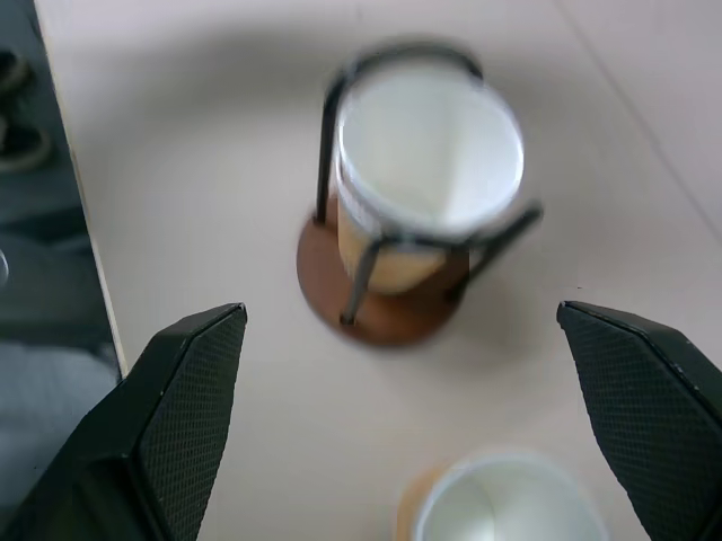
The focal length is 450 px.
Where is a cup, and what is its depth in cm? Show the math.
Pixel: (463, 168)
Edges: (337, 182), (516, 123)
Size in pixels = sqrt((516 - 337)^2 + (182 - 123)^2) = 188 px
Physical size: about 7.6 cm
Distance from the camera = focal length * physical size / size in pixels = 450 * 7.6 / 188 = 18.2 cm
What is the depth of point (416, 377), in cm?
25.9
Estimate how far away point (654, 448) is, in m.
0.071
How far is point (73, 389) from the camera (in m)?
0.828
